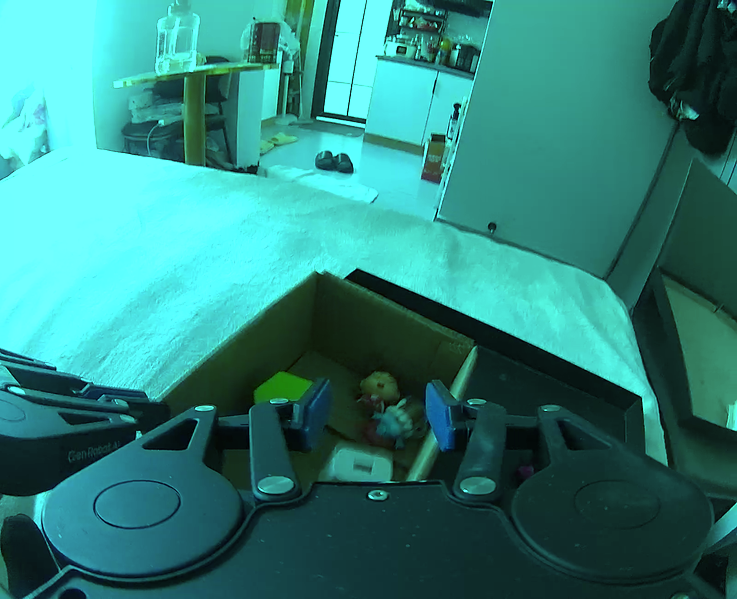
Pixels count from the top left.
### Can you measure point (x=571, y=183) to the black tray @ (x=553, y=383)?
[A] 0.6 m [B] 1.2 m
[B] 1.2 m

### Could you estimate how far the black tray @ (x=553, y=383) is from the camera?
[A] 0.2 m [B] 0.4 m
[B] 0.4 m

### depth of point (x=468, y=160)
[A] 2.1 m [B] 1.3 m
[B] 1.3 m

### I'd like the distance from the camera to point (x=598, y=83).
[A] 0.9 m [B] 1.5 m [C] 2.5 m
[A] 0.9 m

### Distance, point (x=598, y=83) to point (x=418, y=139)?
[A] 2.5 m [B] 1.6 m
[B] 1.6 m

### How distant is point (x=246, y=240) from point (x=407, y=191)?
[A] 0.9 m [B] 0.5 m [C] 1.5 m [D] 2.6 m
[C] 1.5 m

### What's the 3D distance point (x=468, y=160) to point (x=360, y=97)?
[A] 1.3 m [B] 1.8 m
[B] 1.8 m

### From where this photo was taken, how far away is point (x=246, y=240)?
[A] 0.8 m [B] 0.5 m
[B] 0.5 m

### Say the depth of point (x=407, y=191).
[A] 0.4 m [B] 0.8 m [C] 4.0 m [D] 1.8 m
[D] 1.8 m

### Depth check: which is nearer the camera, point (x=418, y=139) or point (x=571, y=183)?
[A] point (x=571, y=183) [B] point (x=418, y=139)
[A] point (x=571, y=183)

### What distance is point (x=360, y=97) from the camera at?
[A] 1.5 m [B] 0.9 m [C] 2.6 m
[C] 2.6 m

